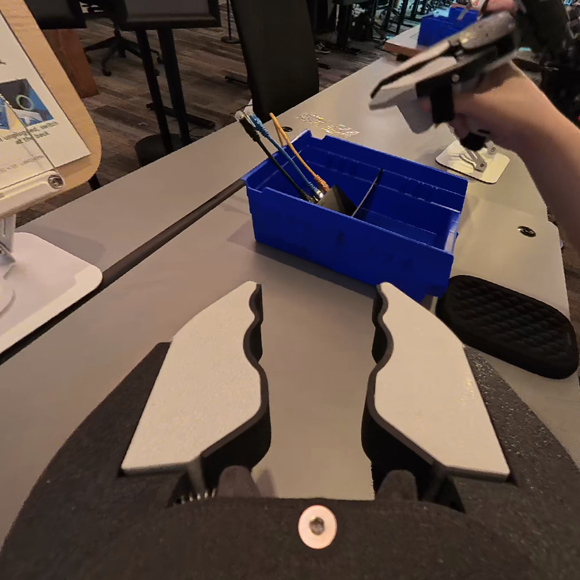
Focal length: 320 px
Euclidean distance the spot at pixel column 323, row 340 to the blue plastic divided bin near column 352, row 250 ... 5 in
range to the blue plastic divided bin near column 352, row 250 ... 16 in
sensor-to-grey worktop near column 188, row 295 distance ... 16 in
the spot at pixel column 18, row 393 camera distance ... 13 in
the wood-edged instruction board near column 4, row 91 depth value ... 12 in
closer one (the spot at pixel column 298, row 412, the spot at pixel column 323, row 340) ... The spot at pixel column 298, row 412
